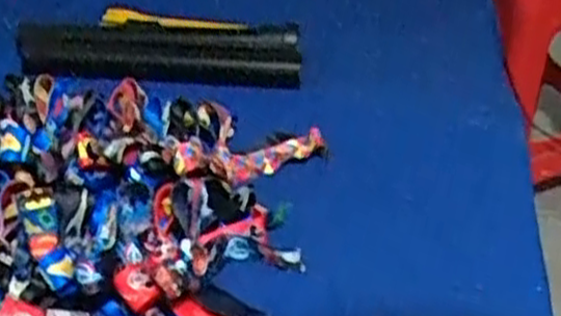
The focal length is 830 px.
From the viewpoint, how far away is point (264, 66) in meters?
0.660

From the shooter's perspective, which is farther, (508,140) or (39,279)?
(508,140)

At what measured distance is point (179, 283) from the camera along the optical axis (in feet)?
1.403

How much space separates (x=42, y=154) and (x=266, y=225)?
0.144 metres

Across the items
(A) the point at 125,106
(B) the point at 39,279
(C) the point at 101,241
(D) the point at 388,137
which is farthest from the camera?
(D) the point at 388,137

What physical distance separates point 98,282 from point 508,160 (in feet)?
1.031

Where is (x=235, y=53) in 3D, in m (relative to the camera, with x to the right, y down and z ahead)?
(-0.036, -0.084, 0.661)

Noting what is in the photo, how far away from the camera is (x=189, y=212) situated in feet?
1.545

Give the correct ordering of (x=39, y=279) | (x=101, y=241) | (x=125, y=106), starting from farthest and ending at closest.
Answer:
(x=125, y=106), (x=101, y=241), (x=39, y=279)

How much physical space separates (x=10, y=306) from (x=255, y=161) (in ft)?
0.695

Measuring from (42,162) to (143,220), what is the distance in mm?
74

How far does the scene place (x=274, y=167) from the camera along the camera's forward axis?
1.869 feet

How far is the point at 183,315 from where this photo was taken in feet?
1.507

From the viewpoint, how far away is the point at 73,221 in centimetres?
48.1

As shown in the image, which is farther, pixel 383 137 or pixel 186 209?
pixel 383 137

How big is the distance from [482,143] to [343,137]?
15.8 centimetres

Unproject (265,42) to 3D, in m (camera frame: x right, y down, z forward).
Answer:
(-0.012, -0.093, 0.660)

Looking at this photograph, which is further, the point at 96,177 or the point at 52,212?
the point at 96,177

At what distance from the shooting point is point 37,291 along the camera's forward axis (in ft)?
1.398

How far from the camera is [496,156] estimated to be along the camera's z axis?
599 millimetres

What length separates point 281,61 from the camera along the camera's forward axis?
655 mm

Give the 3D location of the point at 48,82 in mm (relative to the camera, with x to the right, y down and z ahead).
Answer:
(-159, -52, 568)

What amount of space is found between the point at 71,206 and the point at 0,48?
9.91 inches
